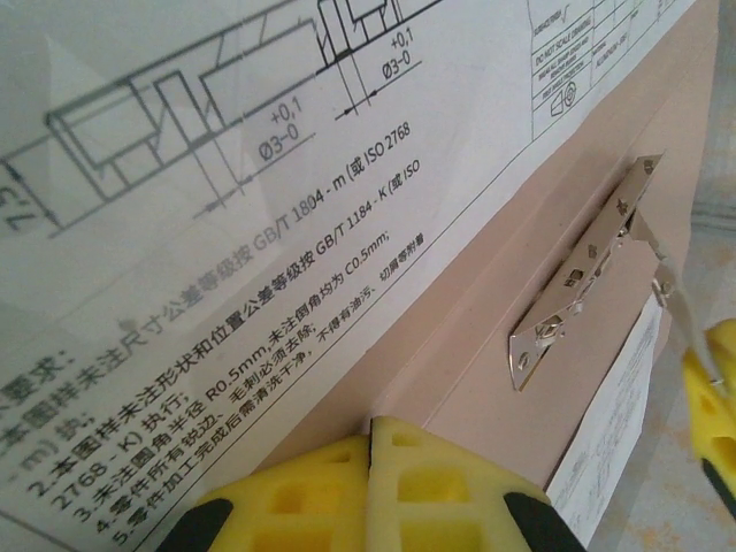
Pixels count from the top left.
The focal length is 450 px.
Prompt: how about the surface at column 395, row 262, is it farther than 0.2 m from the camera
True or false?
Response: false

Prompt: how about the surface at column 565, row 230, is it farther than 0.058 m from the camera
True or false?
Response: true

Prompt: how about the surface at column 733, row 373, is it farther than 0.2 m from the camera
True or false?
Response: false

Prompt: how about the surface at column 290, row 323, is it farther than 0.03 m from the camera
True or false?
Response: true

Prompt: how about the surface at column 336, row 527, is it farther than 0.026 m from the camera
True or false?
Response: true

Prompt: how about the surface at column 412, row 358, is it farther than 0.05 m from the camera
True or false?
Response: true

